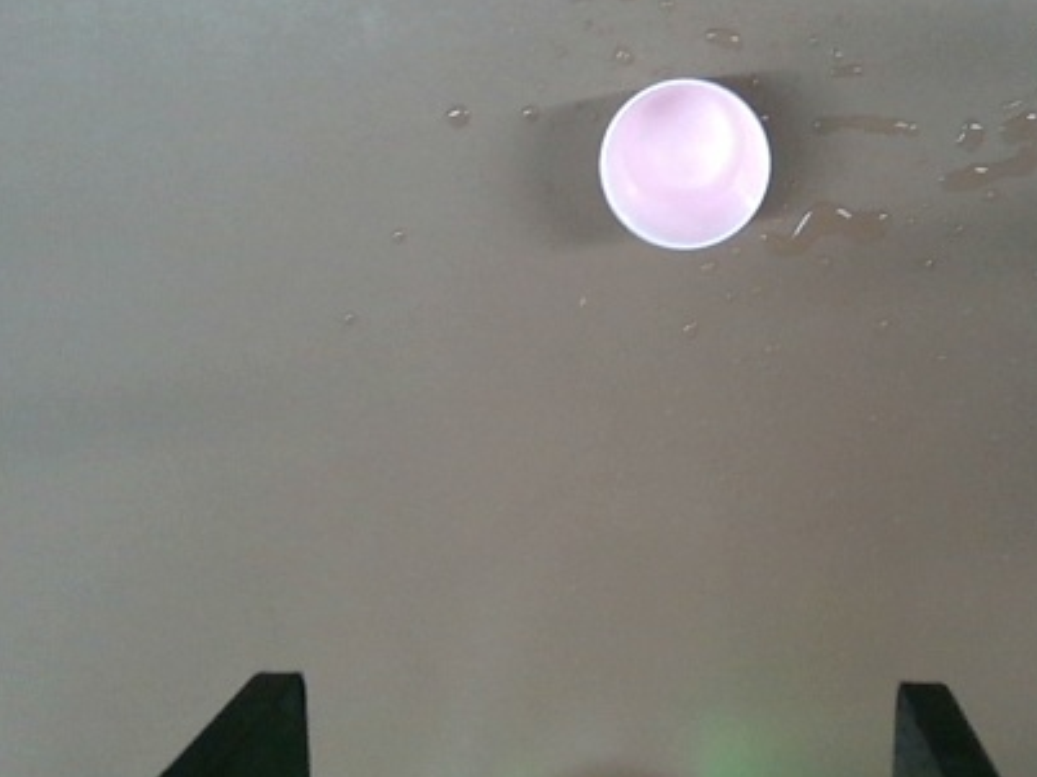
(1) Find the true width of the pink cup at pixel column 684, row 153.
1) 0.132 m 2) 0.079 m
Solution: 2) 0.079 m
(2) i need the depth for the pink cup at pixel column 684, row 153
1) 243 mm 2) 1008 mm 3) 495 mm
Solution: 3) 495 mm
